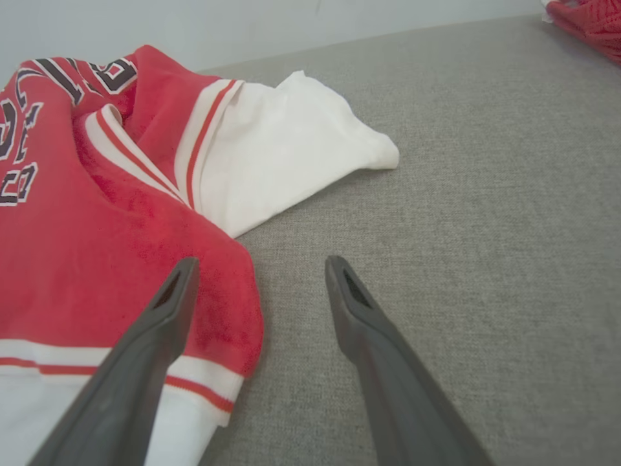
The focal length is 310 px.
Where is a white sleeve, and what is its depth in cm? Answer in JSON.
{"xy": [291, 140], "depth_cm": 17.8}
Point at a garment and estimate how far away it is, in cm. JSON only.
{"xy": [191, 143], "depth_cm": 17.9}
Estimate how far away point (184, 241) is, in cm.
13.0
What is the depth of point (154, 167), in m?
0.154
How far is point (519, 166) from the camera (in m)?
0.144
